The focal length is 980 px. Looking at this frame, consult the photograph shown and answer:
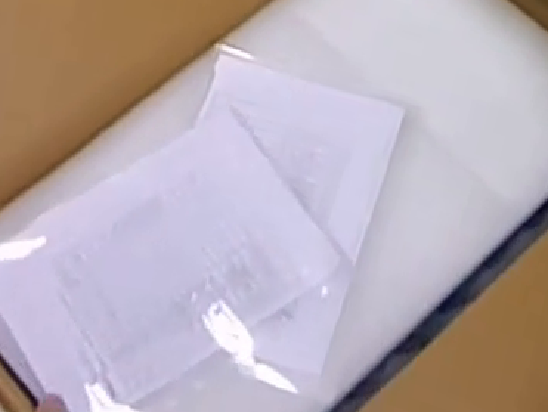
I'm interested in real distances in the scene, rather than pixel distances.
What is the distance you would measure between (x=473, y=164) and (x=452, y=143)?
2.2 cm

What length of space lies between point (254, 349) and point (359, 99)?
0.663 feet

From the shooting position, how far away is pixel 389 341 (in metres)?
0.67

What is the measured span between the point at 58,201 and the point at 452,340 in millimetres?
299

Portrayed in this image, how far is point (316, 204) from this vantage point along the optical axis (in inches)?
27.60

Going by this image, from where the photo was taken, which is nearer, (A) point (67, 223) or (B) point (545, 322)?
(B) point (545, 322)

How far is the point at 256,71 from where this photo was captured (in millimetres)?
743

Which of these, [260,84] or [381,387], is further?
[260,84]

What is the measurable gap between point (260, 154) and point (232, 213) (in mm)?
49

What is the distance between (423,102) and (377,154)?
5.7 centimetres

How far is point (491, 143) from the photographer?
0.71 m

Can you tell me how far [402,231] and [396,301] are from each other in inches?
2.03

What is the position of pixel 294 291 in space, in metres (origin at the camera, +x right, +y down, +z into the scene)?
(0.014, 0.059, 0.681)

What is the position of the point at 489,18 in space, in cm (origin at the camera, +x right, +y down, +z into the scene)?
(16.9, -14.7, 75.6)

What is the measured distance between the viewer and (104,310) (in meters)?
0.68

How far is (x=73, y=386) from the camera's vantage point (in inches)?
25.82

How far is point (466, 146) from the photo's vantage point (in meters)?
0.72

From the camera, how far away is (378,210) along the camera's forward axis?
70.1 centimetres

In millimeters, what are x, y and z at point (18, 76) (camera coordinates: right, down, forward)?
(-189, -96, 730)

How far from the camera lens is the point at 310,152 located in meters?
0.72

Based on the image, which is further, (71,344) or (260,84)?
(260,84)
